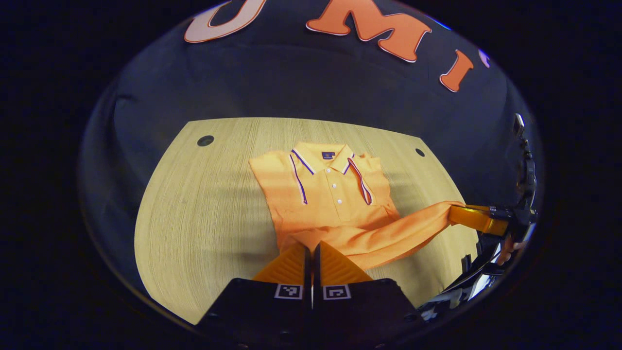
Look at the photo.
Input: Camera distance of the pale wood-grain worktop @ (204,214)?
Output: 0.282 m or so.
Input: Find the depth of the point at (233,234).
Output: That's 0.268 m.
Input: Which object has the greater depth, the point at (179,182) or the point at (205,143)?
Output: the point at (205,143)
